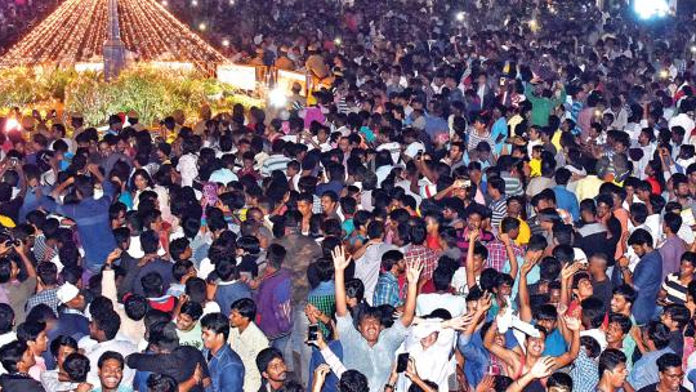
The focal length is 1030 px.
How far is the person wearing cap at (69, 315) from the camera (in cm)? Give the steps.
Edge pixels: (73, 284), (70, 337)
True size ≈ 33.6 cm
Size in pixels = sqrt((73 - 70)^2 + (337 - 284)^2) = 53 px
Distance = focal length * true size / size in pixels = 1030 * 33.6 / 53 = 653.0 cm
